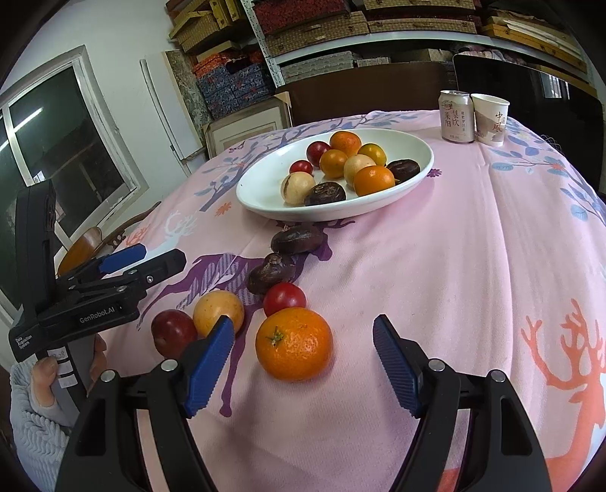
The estimated depth of the spot at (250,157) from the camera is 49 centimetres.
The estimated depth of the spot at (242,70) from the camera is 105 centimetres.
The estimated depth of the spot at (239,327) from the camera is 17 centimetres.
